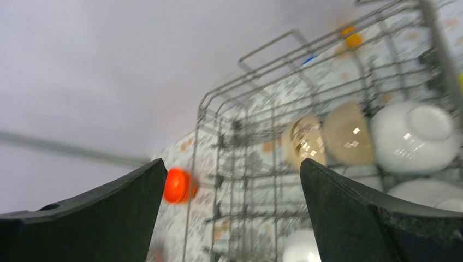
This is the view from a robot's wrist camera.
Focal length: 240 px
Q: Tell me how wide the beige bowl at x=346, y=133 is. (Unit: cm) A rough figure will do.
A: about 7 cm
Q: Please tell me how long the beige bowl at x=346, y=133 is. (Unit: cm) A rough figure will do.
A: about 10 cm
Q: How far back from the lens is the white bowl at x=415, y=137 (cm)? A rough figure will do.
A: about 31 cm
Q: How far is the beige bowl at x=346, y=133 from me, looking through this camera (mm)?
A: about 371 mm
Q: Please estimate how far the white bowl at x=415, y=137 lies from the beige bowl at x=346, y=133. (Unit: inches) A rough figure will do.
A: about 3 in
